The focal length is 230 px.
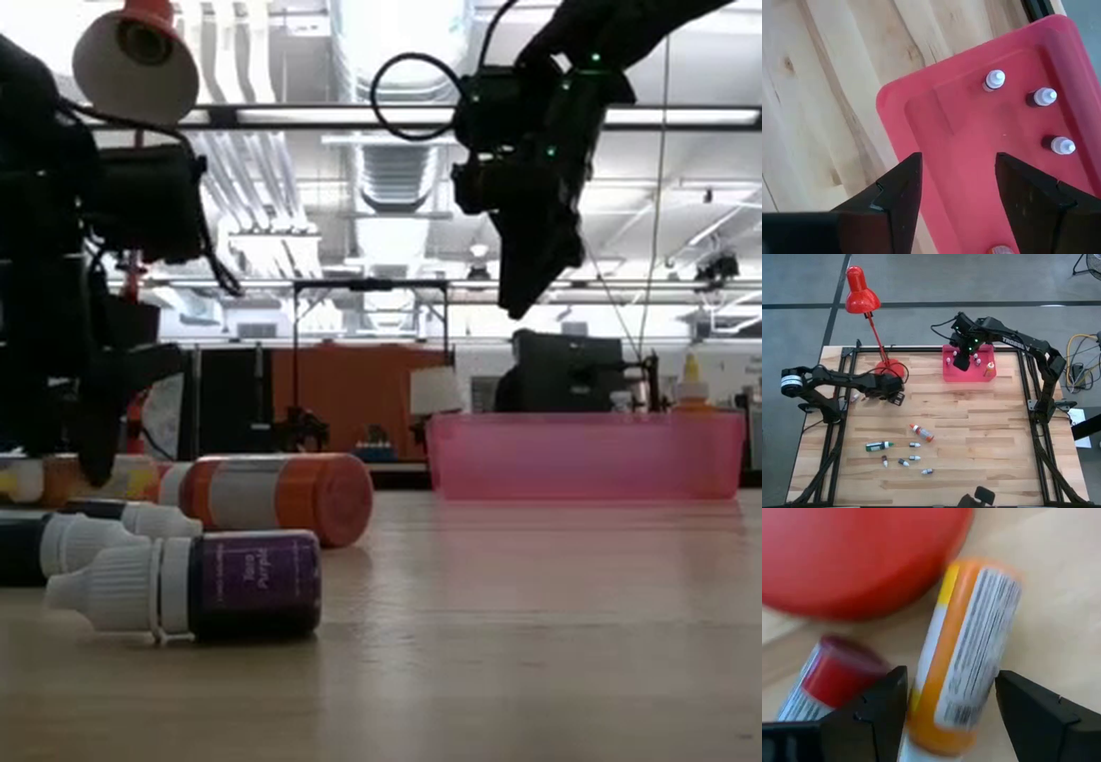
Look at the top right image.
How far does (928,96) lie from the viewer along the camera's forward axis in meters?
0.266

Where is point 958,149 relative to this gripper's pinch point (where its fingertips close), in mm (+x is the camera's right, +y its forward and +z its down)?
(16, 158, 8)

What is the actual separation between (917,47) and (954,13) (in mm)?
57

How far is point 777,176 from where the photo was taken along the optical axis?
0.281 meters

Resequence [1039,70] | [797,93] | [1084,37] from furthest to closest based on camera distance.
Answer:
[1084,37], [797,93], [1039,70]

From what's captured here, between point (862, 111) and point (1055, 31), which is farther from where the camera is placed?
point (862, 111)

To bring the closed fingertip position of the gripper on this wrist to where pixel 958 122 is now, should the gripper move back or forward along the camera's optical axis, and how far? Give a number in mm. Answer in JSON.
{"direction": "forward", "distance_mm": 156}

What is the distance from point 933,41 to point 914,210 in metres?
0.219

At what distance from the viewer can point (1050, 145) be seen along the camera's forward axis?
0.251 meters

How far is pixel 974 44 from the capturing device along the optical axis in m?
0.261

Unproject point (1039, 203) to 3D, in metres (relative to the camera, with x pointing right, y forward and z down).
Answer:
(0.034, 0.071, 0.024)

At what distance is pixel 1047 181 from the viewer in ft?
0.248

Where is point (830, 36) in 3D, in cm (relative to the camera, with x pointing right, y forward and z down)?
(-11.8, 27.2, -10.6)

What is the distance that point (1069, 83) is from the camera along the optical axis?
0.227m

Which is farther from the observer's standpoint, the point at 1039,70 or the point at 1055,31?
the point at 1039,70

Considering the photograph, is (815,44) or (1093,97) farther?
(815,44)

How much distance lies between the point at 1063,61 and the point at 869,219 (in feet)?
0.790

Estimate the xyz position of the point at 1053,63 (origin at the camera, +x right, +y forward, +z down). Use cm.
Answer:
(13.1, 24.0, -6.8)

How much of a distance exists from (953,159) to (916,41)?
143mm

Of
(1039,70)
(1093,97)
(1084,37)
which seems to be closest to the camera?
(1093,97)

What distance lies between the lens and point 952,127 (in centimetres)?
26.6

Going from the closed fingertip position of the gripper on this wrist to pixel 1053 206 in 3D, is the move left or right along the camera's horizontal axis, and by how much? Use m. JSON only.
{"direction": "right", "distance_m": 0.019}

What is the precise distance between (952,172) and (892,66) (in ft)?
0.466

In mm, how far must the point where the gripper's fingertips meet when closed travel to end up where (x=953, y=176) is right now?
164

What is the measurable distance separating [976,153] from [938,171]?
0.160 ft

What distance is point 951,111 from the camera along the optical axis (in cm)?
26.5

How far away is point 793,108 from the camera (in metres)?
0.278
